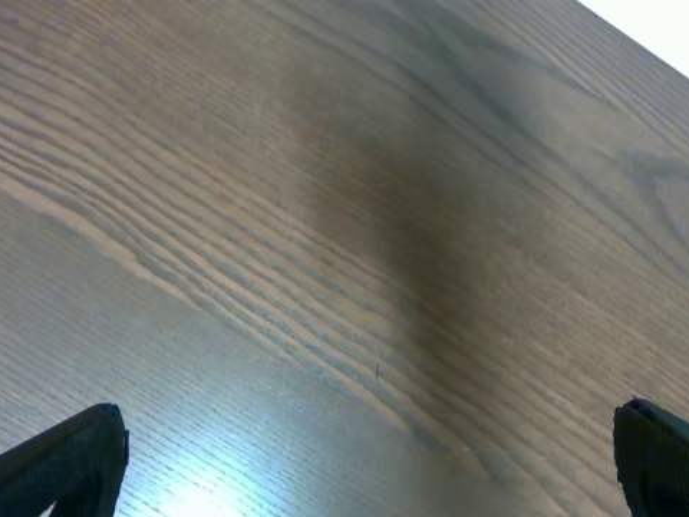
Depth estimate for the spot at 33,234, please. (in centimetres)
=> about 29.2 centimeters
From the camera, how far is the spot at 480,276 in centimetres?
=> about 31.5 centimeters
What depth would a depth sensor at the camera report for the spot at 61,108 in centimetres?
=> about 30.5 centimeters
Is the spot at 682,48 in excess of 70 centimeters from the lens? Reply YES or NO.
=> NO
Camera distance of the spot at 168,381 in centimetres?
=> about 28.7 centimeters
